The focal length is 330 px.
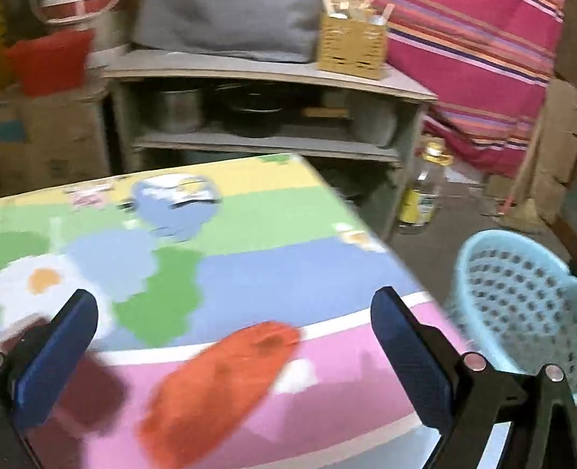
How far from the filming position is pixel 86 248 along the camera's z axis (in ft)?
0.963

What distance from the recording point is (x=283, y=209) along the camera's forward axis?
1.263 feet

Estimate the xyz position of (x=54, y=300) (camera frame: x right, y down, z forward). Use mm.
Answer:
(-203, 65, 241)

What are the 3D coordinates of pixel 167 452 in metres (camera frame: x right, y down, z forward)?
(-0.070, 0.144, 0.173)

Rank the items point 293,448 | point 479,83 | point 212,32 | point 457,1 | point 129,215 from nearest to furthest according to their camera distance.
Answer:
point 293,448 → point 129,215 → point 212,32 → point 457,1 → point 479,83

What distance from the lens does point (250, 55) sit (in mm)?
694

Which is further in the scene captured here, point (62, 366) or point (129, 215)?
point (129, 215)

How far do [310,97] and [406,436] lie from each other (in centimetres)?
82.5

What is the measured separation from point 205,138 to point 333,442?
0.747 metres

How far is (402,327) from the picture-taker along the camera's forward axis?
0.094 metres

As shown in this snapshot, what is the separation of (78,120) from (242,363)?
56.7 cm

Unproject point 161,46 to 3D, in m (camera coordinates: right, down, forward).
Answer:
(-0.323, -0.495, 0.736)

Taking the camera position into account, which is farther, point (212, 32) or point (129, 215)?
point (212, 32)

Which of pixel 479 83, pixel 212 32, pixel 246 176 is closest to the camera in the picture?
pixel 246 176

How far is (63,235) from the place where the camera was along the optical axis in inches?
11.70

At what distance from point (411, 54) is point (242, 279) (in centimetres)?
102.6

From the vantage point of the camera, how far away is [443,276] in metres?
1.056

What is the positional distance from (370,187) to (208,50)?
0.628 meters

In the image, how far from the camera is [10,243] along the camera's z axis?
27.0 cm

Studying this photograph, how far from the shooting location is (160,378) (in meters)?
0.216

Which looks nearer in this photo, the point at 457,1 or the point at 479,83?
the point at 457,1

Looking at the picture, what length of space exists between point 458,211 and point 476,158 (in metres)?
0.254

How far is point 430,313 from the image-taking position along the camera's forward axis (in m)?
0.291
